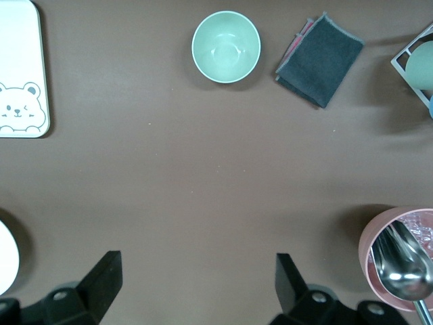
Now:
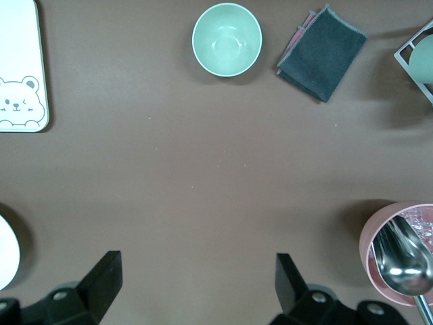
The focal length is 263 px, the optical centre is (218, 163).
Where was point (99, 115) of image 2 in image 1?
[100, 121]
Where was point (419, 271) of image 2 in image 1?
[419, 276]
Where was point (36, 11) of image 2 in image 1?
[38, 18]
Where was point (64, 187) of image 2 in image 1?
[64, 192]
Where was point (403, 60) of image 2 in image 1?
[400, 67]
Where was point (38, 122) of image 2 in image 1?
[39, 128]
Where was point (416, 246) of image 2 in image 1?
[415, 251]
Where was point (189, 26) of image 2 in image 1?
[188, 34]
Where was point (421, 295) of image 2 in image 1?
[421, 300]
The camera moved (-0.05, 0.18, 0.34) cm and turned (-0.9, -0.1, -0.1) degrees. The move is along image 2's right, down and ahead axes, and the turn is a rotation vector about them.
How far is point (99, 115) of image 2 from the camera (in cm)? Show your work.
Same point in image 1: (100, 121)
Lens distortion: small
Corrected for the turn = (100, 121) rotated by (0.9, 0.1, 0.1) degrees = (100, 117)
Disparity in y = 117 - 115 = 2 px, too small to triangulate
Depth ~ 53.1 cm
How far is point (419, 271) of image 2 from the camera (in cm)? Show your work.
Same point in image 1: (419, 276)
Lens distortion: small
Corrected for the turn = (419, 276) rotated by (0.9, 0.1, 0.1) degrees = (418, 272)
Disparity in x = 418 - 419 = -1 px, too small to triangulate
Depth ~ 47.5 cm
